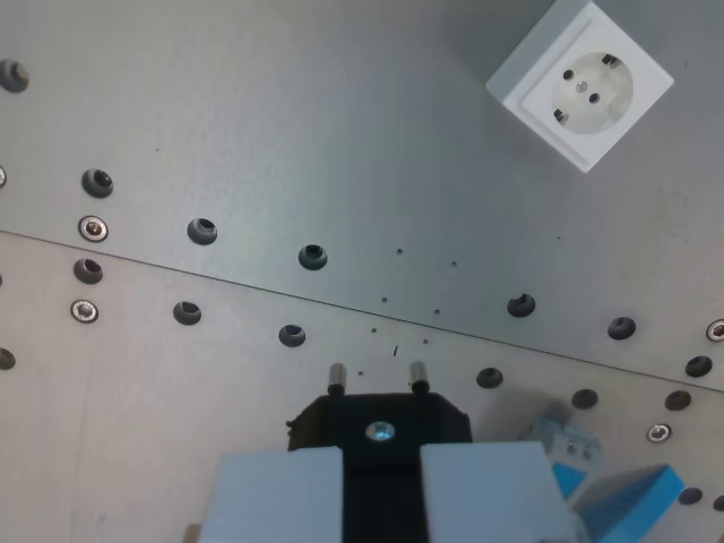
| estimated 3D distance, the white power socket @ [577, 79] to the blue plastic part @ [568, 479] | 26 centimeters |
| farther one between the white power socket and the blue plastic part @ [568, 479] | the blue plastic part |
